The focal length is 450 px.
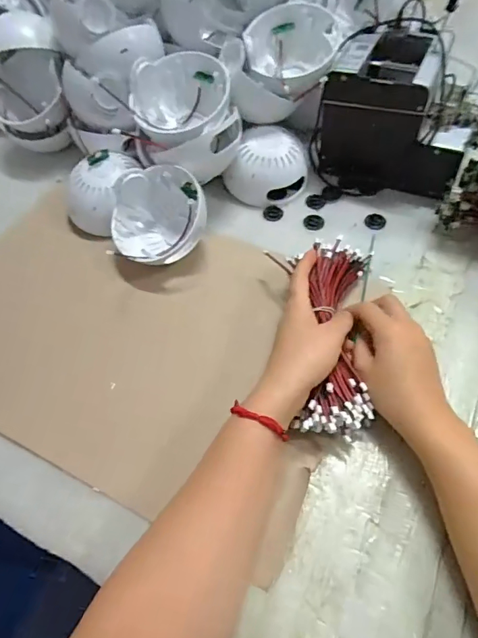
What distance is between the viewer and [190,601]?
0.32 meters

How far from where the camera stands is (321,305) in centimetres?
44.3

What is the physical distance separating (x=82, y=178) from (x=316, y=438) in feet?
1.32

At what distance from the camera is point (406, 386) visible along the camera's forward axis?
374 mm

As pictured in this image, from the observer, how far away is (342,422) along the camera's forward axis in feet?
1.25

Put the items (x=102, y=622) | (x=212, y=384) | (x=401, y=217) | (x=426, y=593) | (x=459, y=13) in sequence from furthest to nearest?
(x=459, y=13) → (x=401, y=217) → (x=212, y=384) → (x=426, y=593) → (x=102, y=622)

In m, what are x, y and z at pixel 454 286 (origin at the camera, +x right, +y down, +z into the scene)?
(0.236, -0.035, 0.493)

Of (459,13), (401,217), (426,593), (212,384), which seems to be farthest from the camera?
(459,13)

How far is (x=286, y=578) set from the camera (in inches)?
14.06

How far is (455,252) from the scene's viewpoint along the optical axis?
52.0cm

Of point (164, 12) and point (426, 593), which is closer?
point (426, 593)

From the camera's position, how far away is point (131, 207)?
53.4cm

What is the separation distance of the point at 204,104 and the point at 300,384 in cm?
37.7

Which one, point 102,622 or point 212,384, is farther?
point 212,384

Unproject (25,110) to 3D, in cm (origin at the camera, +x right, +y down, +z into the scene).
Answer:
(-29.9, -29.1, 63.0)

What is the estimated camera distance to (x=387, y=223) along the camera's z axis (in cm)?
54.9

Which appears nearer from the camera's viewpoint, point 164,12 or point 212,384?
point 212,384

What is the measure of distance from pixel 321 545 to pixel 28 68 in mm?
647

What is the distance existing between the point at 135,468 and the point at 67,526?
0.240 ft

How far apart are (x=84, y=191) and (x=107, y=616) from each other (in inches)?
17.48

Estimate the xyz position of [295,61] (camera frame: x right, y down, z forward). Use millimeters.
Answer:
(73, -332, 581)

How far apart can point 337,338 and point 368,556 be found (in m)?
0.18

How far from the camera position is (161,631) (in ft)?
1.02
